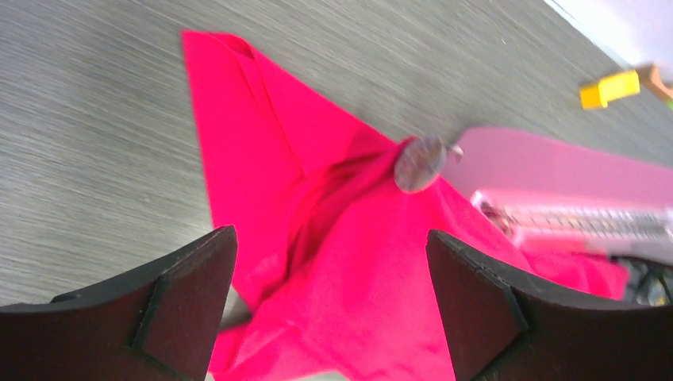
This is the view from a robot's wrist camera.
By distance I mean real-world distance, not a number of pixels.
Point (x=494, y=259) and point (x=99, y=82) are 28 cm apart.
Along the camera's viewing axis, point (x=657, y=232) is 21 cm out.
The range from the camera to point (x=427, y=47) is 35 cm.
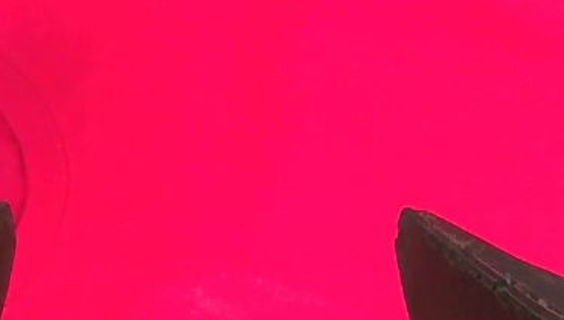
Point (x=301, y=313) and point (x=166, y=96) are 13 cm apart.
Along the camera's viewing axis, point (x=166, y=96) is 33 cm out.
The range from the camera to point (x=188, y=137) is 33 cm.
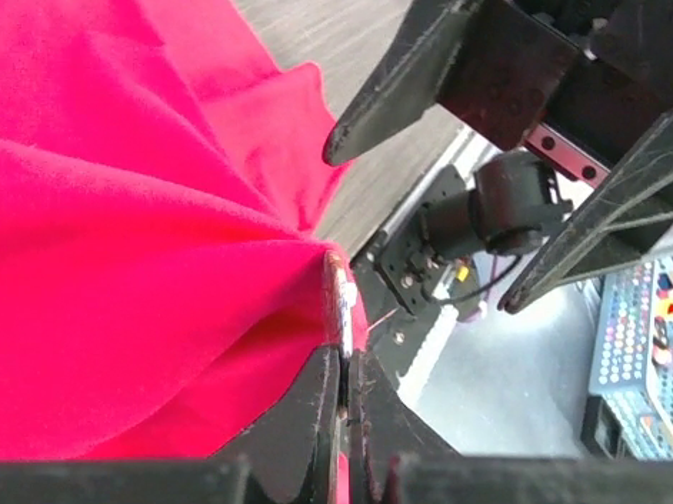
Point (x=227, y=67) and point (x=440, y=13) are 32 cm apart.
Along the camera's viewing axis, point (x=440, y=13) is 20 cm out.
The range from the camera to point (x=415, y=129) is 68 cm.
